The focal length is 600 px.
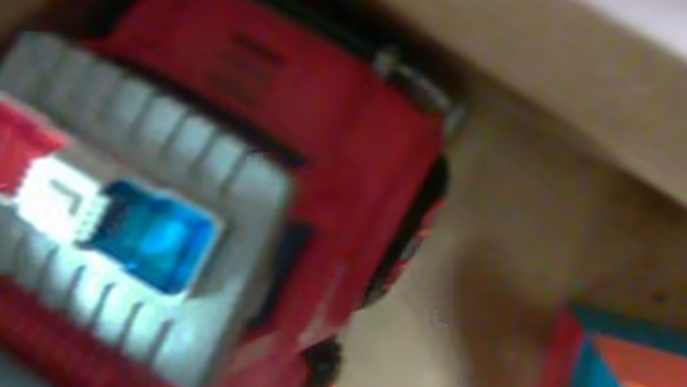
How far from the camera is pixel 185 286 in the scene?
0.069 metres

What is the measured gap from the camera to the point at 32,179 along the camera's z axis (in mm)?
68

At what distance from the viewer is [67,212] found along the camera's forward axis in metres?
0.067

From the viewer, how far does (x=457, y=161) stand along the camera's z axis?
4.91 inches

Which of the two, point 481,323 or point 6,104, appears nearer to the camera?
point 6,104

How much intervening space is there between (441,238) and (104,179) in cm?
7.7

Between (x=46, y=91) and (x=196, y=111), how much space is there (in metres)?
0.019

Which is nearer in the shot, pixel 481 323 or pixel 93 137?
pixel 93 137

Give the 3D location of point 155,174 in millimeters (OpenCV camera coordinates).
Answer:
(-22, -2, 72)

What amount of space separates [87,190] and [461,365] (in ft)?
0.296

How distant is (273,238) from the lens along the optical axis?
72 mm

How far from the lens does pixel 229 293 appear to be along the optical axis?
0.231 feet

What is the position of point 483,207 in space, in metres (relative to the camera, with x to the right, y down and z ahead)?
(0.029, 0.003, 0.125)

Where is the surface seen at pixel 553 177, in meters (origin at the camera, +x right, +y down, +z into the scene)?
(0.043, -0.003, 0.122)

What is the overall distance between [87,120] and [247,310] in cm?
3.0

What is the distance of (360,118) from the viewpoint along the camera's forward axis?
90mm

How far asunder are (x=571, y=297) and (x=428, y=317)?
3.0cm

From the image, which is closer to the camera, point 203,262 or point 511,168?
point 203,262

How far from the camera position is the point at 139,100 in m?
0.074

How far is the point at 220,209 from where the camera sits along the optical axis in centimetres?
7.1

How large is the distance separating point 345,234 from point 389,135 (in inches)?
0.67
